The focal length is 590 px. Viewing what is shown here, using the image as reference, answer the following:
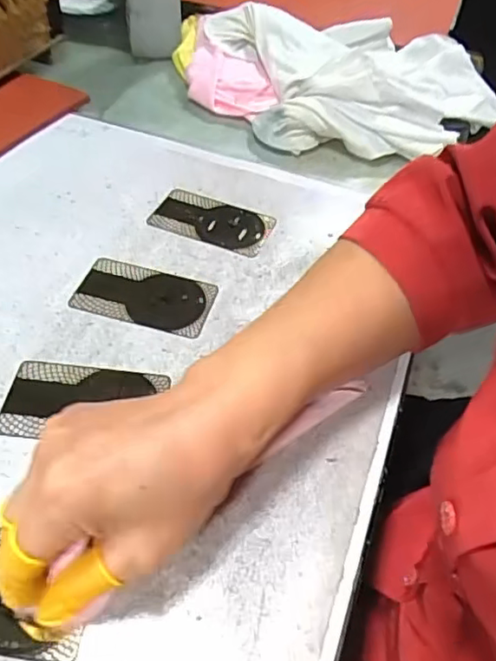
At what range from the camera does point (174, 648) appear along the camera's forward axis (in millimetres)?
250

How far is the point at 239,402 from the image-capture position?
25.2 cm

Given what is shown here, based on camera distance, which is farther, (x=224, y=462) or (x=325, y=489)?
(x=325, y=489)

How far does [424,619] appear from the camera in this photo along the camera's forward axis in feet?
1.058

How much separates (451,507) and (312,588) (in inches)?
3.21

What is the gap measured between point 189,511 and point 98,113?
1.369 feet

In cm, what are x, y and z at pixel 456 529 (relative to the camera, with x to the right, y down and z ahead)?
(7.4, 7.0, 21.7)

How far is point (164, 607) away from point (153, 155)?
0.353m

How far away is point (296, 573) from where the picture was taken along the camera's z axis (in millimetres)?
272

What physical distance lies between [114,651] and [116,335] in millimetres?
170

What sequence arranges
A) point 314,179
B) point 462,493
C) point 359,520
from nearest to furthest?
point 462,493, point 359,520, point 314,179

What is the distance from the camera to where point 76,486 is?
0.716 ft

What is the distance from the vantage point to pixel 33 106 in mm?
526

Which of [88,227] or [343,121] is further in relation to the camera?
[343,121]

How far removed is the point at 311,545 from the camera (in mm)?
281

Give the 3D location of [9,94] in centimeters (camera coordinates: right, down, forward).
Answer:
(-21.0, -20.8, 50.3)

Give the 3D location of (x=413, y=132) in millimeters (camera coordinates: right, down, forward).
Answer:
(143, -172, 506)

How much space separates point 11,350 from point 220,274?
0.461ft

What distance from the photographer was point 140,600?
261mm

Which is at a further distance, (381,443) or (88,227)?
(88,227)

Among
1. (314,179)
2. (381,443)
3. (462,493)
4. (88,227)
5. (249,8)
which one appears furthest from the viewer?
(249,8)

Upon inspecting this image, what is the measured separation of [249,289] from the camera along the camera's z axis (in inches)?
15.37

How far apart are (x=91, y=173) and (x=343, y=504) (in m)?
0.319
